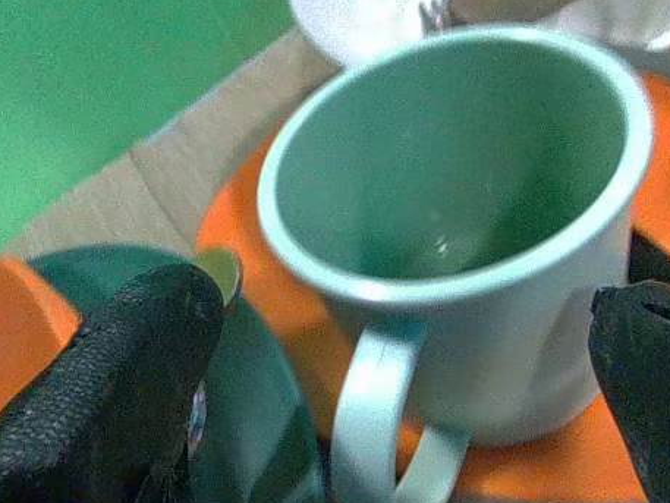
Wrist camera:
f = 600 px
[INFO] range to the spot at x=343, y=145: 16 cm
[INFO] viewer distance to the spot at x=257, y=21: 32 cm
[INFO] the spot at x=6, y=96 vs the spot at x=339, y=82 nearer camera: the spot at x=339, y=82
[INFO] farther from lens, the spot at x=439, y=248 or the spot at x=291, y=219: the spot at x=439, y=248
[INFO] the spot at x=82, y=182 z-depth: 32 cm
